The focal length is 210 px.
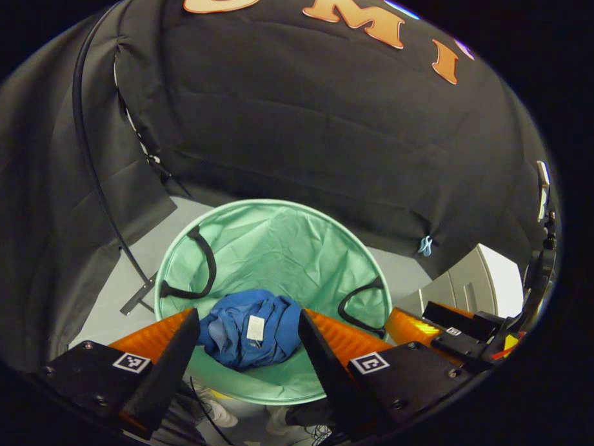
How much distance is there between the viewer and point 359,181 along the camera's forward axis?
30.71 inches

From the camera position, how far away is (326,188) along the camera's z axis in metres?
0.810

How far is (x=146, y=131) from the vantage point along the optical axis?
55.4 cm

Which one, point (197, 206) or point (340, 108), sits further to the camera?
point (197, 206)

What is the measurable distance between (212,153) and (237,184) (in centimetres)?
17.6

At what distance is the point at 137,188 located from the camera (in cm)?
60.9

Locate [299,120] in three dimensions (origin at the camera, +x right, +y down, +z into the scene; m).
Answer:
(0.025, -0.377, 0.599)

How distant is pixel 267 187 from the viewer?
79.9cm

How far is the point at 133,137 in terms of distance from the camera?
50.3 cm

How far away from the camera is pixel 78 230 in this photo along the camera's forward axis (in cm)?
41.0

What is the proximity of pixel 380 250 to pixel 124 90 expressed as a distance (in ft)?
4.736

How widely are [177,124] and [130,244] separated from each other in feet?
1.924

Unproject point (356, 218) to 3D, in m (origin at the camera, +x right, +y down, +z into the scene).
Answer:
(0.278, -0.023, 0.932)

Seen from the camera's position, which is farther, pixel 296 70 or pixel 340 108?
pixel 340 108

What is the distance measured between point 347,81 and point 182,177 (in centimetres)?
76.0

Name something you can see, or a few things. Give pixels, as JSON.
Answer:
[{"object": "hamper", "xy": [285, 247]}, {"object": "blue clothes", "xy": [251, 335]}]

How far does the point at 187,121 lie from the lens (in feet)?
1.844
